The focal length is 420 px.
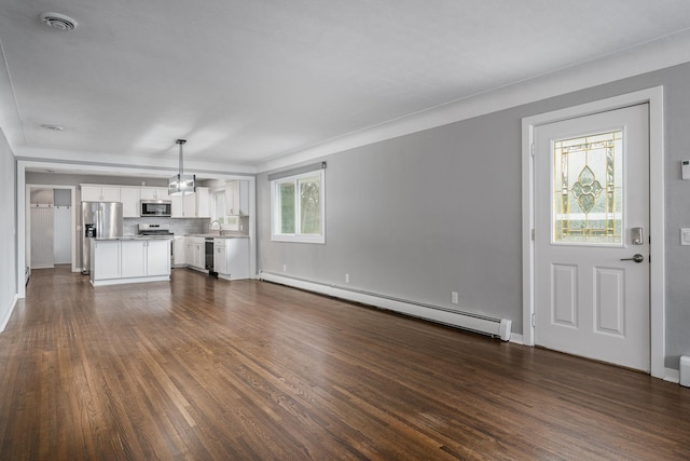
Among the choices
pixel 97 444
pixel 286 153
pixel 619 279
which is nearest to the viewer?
pixel 97 444

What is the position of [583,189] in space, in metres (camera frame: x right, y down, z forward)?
(2.01, -0.34, 3.49)

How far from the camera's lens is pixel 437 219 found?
15.6ft

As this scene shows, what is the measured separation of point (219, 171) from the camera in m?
8.43

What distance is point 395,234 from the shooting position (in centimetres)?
533

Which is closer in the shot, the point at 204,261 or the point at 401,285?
the point at 401,285

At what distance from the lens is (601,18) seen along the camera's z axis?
2574 mm

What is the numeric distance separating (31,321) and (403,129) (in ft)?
16.4

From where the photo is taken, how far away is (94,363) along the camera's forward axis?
3385mm

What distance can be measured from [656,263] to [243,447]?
3045mm

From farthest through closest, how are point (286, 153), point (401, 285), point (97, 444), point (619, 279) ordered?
point (286, 153)
point (401, 285)
point (619, 279)
point (97, 444)

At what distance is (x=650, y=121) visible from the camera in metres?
3.06

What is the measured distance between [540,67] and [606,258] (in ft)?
5.36

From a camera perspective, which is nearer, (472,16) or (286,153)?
(472,16)

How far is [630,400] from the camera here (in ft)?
8.61

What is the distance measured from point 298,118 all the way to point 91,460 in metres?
3.98

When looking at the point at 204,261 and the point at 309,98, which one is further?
the point at 204,261

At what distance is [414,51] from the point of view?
121 inches

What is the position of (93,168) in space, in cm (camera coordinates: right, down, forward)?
(-434, -106, 716)

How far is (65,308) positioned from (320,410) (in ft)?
15.9

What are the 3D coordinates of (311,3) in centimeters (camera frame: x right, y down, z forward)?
(-19, -130, 238)

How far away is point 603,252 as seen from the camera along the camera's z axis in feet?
11.0

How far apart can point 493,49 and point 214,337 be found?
3557 millimetres
